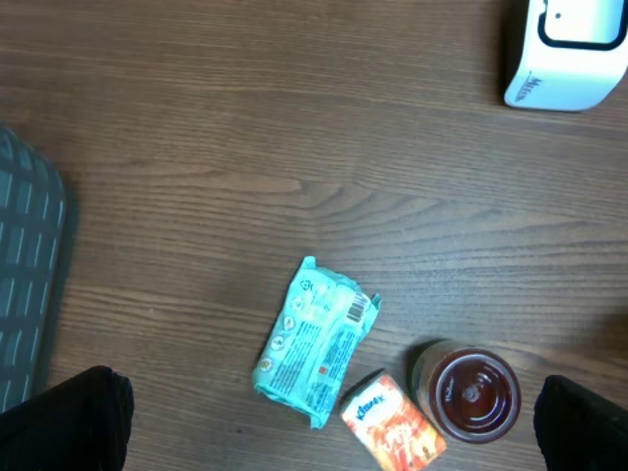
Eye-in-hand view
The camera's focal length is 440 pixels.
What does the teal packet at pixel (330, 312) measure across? Close to 0.069 m.
